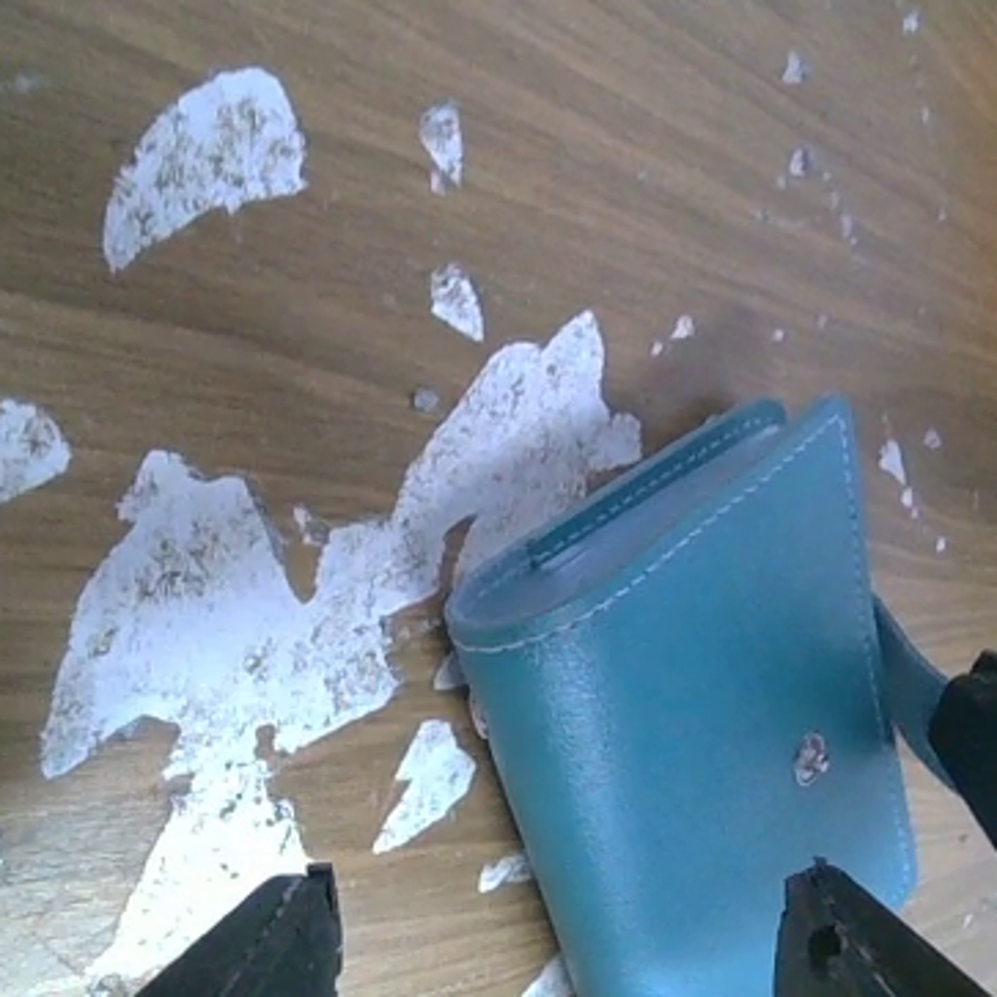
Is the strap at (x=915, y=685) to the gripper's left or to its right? right
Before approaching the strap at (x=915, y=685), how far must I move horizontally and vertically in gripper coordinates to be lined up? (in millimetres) 60 to the right / 24 down
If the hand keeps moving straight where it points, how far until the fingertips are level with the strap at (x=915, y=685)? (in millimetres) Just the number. 80
